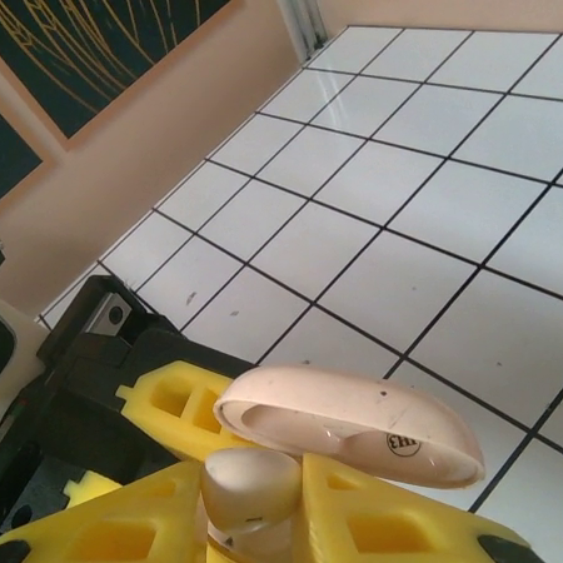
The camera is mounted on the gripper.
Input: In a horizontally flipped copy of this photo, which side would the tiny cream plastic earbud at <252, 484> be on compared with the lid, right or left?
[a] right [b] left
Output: a
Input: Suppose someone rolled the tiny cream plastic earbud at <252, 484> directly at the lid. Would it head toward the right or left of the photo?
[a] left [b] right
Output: b
